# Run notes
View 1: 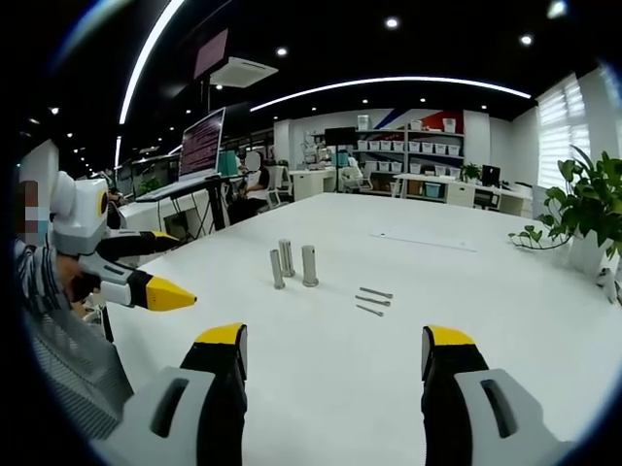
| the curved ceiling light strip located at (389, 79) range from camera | 3.00 m |
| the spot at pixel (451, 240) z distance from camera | 0.47 m |
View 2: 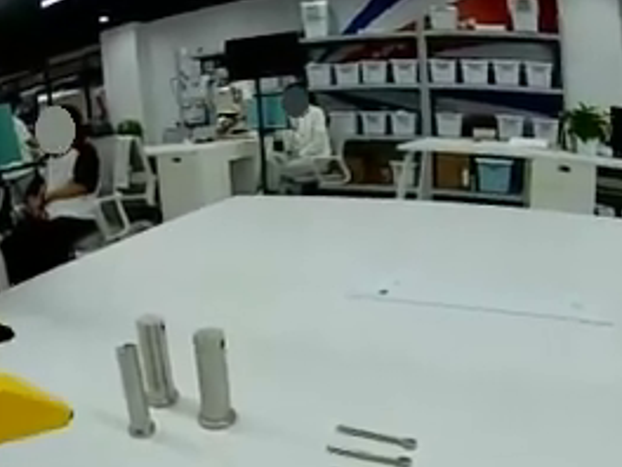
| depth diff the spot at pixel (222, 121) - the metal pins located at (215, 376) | 4.18 m |
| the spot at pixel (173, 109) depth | 6.01 m |
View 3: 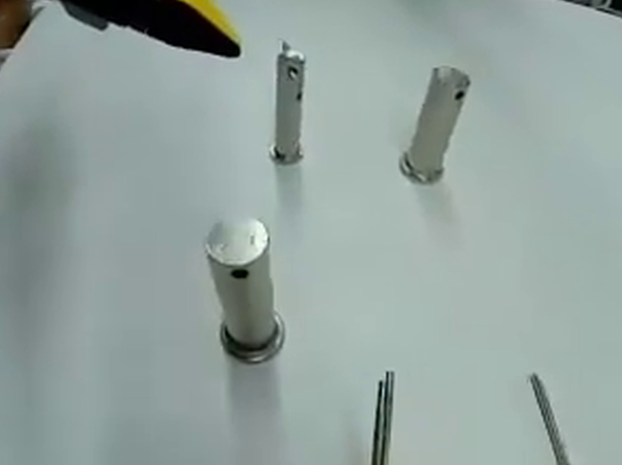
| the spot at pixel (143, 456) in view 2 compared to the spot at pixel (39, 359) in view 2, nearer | the spot at pixel (143, 456) in view 2 |
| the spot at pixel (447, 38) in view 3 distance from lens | 0.38 m |
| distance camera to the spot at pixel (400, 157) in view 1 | 4.64 m |
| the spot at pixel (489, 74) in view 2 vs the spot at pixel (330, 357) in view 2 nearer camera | the spot at pixel (330, 357) in view 2 |
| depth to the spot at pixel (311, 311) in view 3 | 0.19 m |
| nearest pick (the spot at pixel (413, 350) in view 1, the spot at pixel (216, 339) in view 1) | the spot at pixel (216, 339) in view 1 |
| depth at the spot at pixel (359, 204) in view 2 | 1.09 m |
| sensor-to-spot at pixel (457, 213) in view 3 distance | 0.24 m |
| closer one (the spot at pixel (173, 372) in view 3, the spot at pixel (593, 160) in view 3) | the spot at pixel (173, 372) in view 3 |
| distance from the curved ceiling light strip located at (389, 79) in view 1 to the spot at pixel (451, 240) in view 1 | 4.10 m |
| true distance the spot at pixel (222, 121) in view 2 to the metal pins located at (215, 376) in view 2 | 4.39 m |
